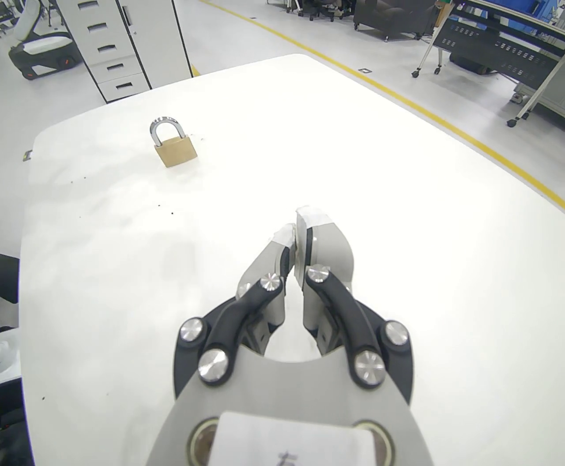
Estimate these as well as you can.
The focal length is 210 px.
pixel (376,84) rearward offset from pixel (406,299): 183 cm
depth at pixel (100,20): 136 cm
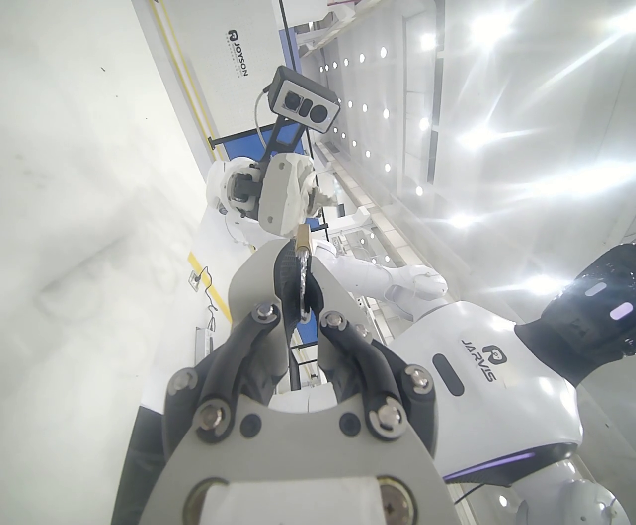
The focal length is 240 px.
pixel (373,104) rearward offset from pixel (76,38): 572 cm
depth at pixel (206,44): 226 cm
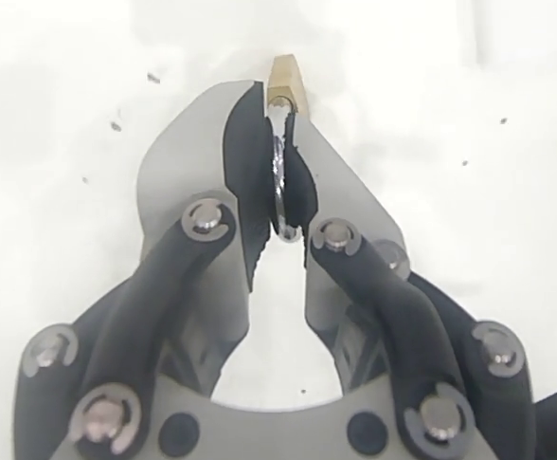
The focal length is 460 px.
pixel (443,113) rearward offset from pixel (142,344): 10 cm
depth at pixel (535,219): 21 cm
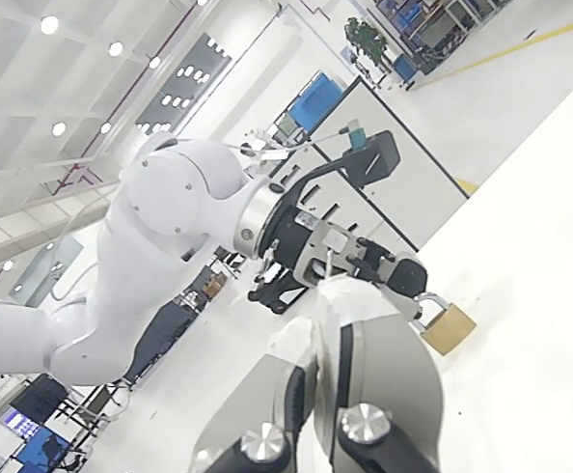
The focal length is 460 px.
pixel (4,137) rearward offset from pixel (111,245): 511 cm
depth at pixel (551,37): 382 cm
